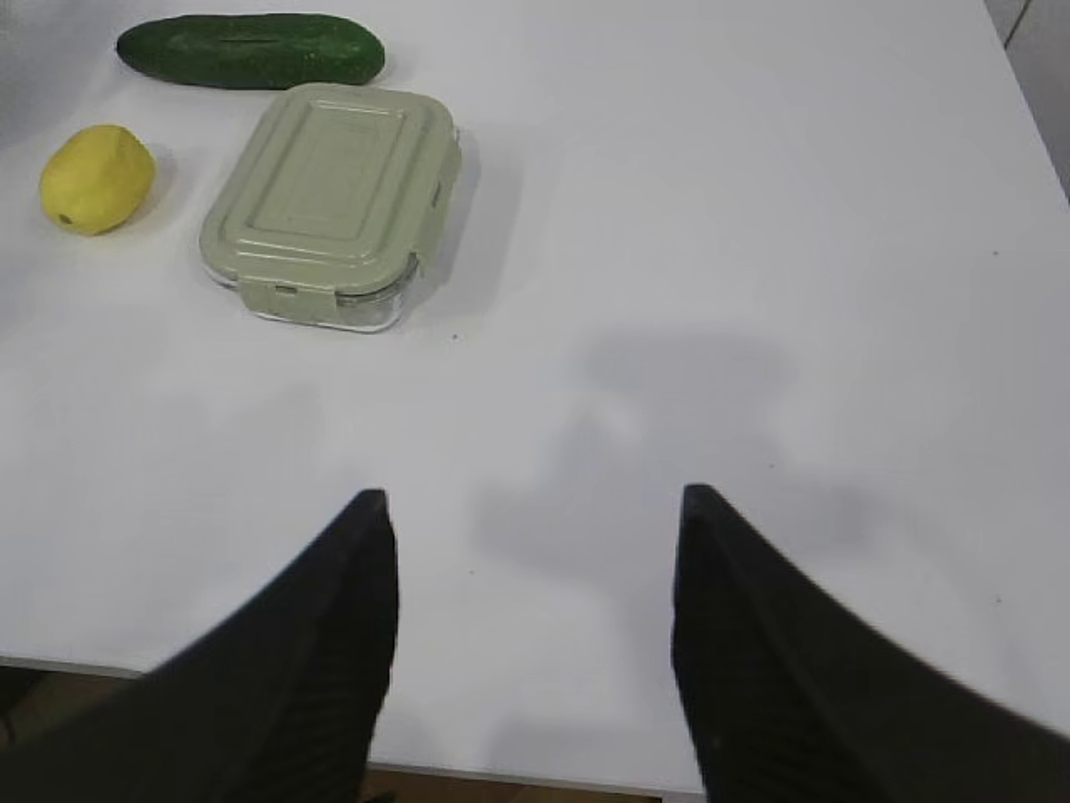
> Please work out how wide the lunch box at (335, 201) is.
10.8 centimeters
